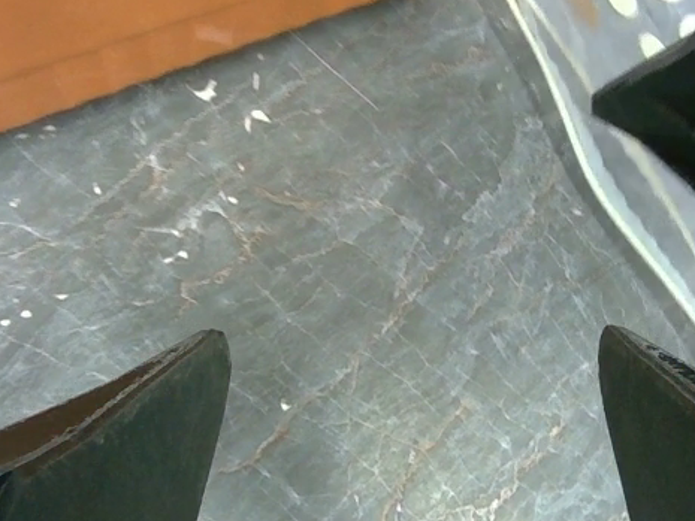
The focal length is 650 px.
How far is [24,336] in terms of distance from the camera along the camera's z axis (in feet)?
0.838

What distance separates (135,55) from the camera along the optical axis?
0.243 meters

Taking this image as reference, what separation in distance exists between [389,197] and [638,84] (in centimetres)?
11.7

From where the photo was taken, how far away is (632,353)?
4.70 inches

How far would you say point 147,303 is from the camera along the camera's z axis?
0.266m

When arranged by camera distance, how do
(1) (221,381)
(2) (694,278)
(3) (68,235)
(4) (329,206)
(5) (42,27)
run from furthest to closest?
(2) (694,278) → (4) (329,206) → (3) (68,235) → (5) (42,27) → (1) (221,381)

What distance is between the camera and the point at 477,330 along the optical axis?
28.7 cm

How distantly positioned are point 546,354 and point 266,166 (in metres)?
0.153

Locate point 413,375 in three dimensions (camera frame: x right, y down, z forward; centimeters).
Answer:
(2.9, 5.0, 27.7)

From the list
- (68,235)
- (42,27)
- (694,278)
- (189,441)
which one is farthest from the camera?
(694,278)

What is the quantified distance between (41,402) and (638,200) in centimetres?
28.6

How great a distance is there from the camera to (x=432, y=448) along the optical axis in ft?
0.885

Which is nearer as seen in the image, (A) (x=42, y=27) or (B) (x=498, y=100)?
(A) (x=42, y=27)

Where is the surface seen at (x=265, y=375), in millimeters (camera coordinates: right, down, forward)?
(-32, 47, 267)

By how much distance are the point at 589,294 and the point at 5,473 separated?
27.4 cm

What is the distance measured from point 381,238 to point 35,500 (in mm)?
222

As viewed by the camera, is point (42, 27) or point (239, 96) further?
point (239, 96)

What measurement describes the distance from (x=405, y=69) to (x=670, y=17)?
17.4 cm

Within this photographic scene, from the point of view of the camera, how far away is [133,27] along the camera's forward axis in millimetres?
224

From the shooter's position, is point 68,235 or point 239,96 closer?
point 68,235

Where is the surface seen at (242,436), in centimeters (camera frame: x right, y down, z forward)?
(-4.0, 6.9, 25.9)

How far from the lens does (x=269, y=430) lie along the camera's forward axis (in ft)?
0.856

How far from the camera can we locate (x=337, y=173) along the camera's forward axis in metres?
0.296
